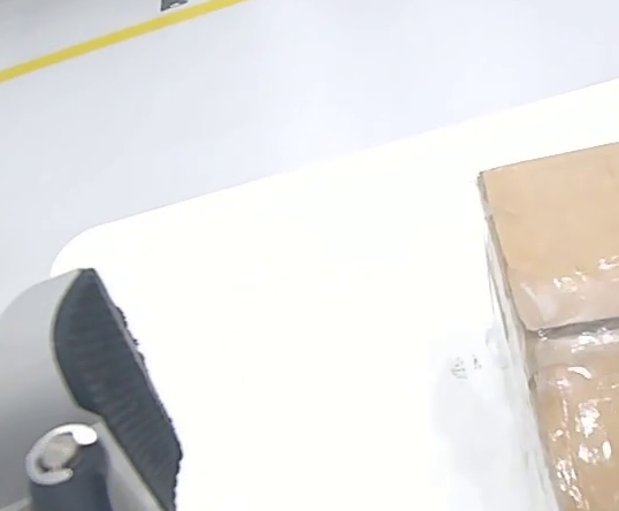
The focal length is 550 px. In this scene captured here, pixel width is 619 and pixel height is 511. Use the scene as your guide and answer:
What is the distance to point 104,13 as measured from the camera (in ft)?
7.927

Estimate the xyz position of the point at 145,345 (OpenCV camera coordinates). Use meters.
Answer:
(-0.154, 0.086, 0.540)

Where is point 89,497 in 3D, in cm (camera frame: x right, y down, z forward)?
(-2.9, 3.2, 7.5)

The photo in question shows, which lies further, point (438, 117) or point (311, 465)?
point (438, 117)

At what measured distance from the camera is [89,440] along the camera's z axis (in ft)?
0.271

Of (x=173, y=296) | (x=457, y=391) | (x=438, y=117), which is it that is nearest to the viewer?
(x=457, y=391)

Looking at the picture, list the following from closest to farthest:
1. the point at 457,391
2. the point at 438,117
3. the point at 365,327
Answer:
1. the point at 457,391
2. the point at 365,327
3. the point at 438,117

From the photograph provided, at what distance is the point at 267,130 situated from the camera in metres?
1.657

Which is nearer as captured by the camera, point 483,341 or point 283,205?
point 483,341

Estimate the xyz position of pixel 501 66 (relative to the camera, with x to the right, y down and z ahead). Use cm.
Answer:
(54.4, -54.3, 153.6)

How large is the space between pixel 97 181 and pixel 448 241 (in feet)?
4.818

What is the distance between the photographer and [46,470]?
0.263 feet

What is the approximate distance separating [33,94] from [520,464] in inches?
89.23

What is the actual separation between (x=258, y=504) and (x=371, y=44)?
162.7 cm

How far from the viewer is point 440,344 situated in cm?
44.4

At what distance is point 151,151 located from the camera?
5.764 ft

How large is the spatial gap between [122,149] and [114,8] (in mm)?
944

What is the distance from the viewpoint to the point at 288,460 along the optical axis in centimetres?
42.7

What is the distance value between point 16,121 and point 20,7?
950 millimetres

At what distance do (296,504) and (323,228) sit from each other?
0.263 meters

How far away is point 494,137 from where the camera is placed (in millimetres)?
559

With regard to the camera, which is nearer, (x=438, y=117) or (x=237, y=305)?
(x=237, y=305)

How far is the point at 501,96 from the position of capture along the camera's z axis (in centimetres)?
146.4
